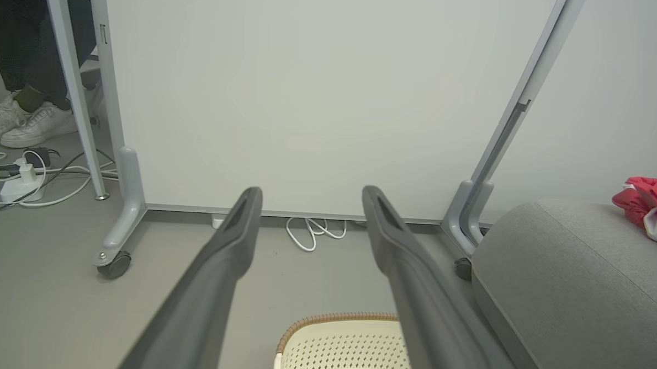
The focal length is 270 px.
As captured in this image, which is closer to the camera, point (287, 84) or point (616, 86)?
point (287, 84)

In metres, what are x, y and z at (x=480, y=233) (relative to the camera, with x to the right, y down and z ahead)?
(0.504, 0.161, 0.904)

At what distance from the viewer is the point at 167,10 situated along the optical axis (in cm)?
49.4

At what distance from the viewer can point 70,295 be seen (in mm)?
539

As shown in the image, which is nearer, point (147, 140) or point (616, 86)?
point (147, 140)

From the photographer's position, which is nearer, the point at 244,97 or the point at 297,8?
the point at 297,8

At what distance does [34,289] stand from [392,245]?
0.816m

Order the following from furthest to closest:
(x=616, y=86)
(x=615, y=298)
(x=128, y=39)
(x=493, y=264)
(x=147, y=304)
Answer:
(x=616, y=86) → (x=493, y=264) → (x=147, y=304) → (x=128, y=39) → (x=615, y=298)

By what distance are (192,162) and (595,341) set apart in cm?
84.7

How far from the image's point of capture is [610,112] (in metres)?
0.767

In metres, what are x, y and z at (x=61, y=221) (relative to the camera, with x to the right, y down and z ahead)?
(-0.733, 0.103, 0.693)

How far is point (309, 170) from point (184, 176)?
1.075 feet

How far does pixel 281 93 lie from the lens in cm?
61.4

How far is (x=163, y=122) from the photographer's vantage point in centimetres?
60.6

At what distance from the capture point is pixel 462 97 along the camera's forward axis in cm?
69.1

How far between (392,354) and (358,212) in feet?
1.308

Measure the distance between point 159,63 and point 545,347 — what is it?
3.016ft

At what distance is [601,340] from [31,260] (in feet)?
3.677

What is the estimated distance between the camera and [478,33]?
610 millimetres

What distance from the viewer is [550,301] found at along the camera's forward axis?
478 millimetres

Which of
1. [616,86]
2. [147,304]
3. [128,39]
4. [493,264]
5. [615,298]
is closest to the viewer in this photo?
[615,298]

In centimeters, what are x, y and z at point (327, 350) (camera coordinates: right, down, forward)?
(-0.1, 29.8, 48.6)

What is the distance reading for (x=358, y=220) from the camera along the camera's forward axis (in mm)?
856
